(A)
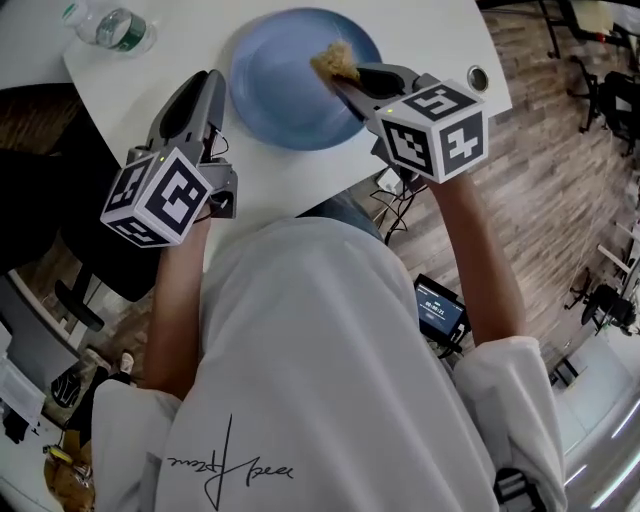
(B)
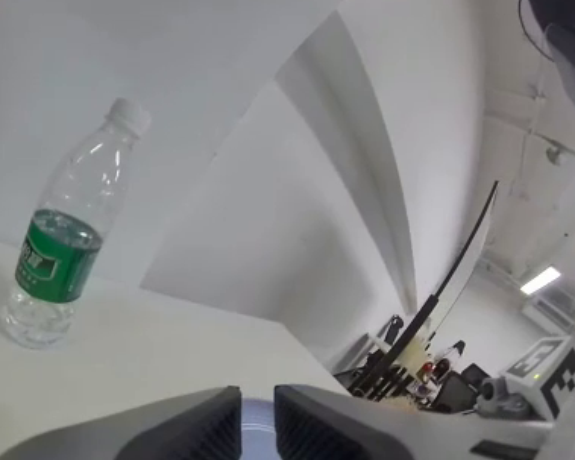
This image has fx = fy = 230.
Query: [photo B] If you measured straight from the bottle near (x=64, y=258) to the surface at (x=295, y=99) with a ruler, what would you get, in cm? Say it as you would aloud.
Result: Seventy-three centimetres
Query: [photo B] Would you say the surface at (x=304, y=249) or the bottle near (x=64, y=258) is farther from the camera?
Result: The surface at (x=304, y=249)
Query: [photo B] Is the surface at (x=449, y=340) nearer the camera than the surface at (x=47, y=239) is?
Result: No
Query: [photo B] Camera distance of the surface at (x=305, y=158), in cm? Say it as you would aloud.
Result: Eighty-one centimetres
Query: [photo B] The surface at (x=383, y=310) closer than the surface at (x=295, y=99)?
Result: No
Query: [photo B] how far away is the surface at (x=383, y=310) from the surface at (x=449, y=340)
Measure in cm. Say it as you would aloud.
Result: Two hundred thirty-five centimetres
